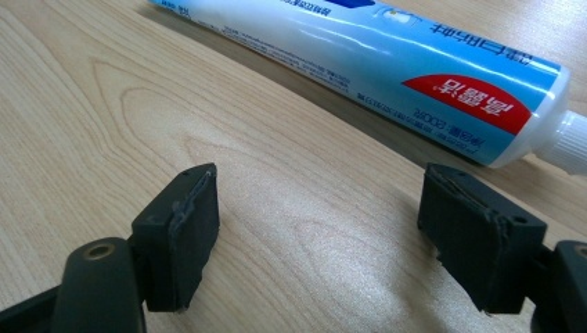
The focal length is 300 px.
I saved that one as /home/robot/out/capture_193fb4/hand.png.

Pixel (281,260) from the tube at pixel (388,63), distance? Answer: 7.7cm
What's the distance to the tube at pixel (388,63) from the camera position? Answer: 10.5cm
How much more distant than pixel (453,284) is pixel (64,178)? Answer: 2.1cm
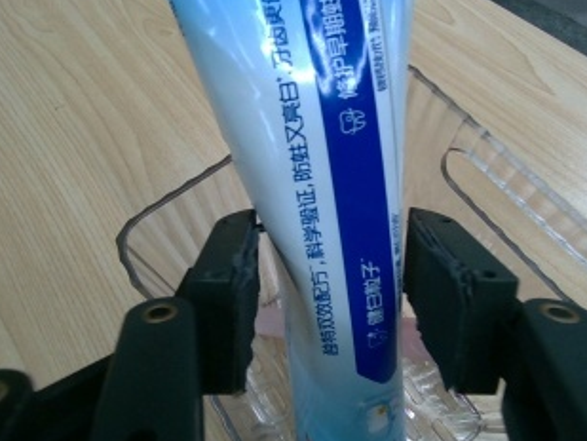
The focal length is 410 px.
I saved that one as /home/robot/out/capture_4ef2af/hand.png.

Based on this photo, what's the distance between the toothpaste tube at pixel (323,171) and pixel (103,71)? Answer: 26.3cm
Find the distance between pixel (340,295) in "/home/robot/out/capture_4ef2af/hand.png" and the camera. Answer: 7.5cm
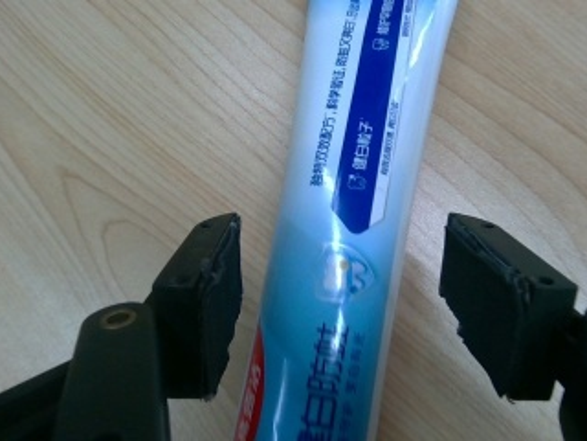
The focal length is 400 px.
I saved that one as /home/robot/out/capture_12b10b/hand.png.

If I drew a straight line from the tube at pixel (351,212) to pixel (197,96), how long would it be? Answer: 8.8cm
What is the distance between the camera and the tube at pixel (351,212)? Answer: 10.6cm
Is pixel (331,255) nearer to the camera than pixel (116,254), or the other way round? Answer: pixel (331,255)
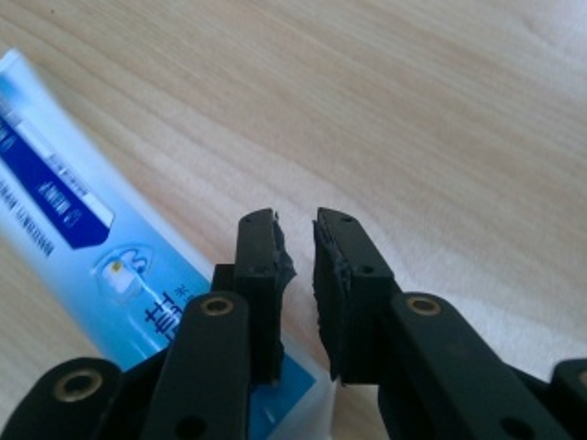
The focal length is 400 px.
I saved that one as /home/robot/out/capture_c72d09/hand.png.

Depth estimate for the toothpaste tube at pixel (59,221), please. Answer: 12.3cm
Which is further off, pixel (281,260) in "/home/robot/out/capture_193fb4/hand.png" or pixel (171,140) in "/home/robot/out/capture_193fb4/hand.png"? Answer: pixel (171,140) in "/home/robot/out/capture_193fb4/hand.png"
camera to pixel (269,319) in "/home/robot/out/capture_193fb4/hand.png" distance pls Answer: 9.2cm
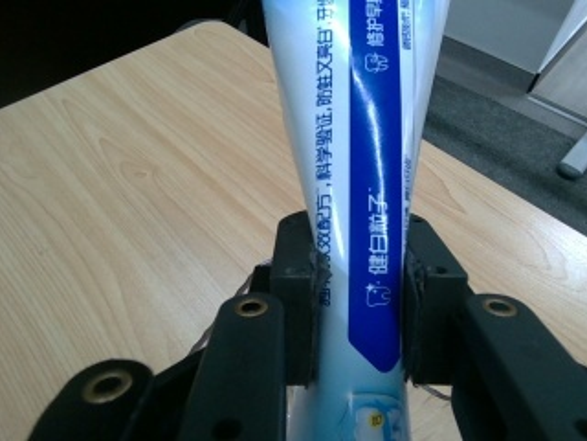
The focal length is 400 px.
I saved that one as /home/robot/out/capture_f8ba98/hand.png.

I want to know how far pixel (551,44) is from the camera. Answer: 121.3cm
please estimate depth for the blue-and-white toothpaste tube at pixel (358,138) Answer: 8.0cm
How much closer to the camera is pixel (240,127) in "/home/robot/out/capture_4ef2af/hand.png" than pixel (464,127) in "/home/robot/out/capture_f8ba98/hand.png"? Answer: 116.5cm
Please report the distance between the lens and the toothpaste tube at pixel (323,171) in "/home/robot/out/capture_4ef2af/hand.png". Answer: 7.0cm
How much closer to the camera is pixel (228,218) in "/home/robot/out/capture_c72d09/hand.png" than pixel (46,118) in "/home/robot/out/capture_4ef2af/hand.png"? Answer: 12.1cm
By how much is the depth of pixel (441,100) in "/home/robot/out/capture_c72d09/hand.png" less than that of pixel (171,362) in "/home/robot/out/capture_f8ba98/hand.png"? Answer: 9.5cm
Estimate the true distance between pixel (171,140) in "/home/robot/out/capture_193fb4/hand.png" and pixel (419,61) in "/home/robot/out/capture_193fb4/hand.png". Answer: 9.9cm
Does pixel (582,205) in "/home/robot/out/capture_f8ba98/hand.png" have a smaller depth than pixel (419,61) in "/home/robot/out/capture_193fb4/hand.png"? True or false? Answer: false
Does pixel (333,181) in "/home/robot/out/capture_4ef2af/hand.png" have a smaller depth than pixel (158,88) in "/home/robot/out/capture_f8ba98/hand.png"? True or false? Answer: true
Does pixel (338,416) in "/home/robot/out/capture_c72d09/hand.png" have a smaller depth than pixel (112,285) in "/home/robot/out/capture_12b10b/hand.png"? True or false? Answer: true
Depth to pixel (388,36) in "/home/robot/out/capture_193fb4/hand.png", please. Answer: 10.5cm
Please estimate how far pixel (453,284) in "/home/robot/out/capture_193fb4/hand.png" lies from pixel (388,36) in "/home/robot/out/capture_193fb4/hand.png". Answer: 8.6cm
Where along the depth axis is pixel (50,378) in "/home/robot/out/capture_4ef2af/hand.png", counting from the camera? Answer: 18.6cm
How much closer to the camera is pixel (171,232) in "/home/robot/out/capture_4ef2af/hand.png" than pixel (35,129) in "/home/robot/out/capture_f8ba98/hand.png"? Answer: 15.1cm
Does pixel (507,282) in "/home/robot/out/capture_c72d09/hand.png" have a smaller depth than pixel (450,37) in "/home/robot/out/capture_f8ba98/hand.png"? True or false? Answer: true
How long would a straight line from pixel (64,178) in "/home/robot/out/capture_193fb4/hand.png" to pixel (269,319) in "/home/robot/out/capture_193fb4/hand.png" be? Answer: 9.6cm
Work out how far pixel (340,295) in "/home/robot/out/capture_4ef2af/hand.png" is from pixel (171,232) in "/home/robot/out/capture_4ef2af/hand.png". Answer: 16.1cm
